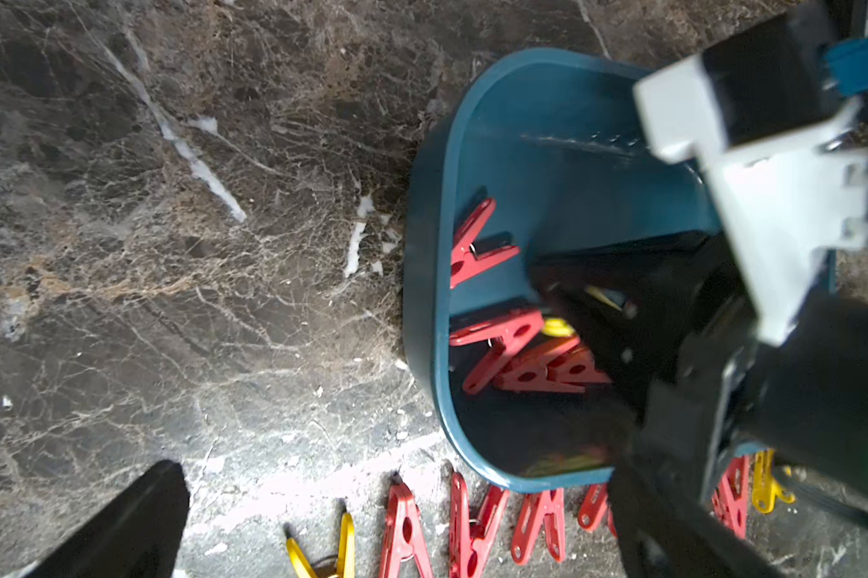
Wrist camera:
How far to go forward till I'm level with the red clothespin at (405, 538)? 6.4 cm
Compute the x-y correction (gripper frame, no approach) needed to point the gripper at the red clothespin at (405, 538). 0.6 cm right and 13.4 cm down
